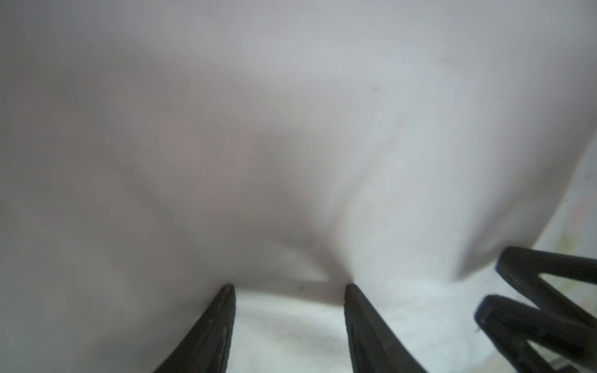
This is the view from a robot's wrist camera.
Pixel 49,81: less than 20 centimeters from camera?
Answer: Yes.
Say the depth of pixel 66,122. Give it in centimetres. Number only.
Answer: 7.1
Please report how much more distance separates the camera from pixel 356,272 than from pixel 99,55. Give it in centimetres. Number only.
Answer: 3.5
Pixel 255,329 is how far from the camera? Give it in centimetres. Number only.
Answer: 10.3
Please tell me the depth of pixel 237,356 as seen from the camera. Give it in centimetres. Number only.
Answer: 10.3
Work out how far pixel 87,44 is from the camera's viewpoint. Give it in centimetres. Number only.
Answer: 6.7
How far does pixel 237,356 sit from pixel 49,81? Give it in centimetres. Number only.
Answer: 12.7
